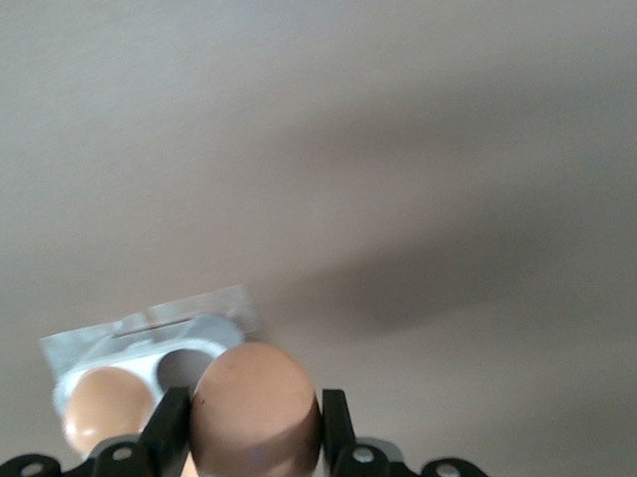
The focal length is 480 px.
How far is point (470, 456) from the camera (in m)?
0.294
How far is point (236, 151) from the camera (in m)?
0.242
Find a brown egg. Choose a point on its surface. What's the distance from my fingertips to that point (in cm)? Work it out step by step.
Where the fingertips would meet: at (257, 415), depth ≈ 16.4 cm
Brown egg: at (109, 402), depth ≈ 23.2 cm
Forward = object depth - fingertip depth = 23.2 - 16.4 = 6.8 cm
Right of the fingertips ≈ -7.7 cm
Down from the fingertips ≈ 1.9 cm
Total distance = √(forward² + right² + down²) = √(6.8² + (-7.7)² + 1.9²) = 10.4 cm
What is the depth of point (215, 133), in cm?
23.9
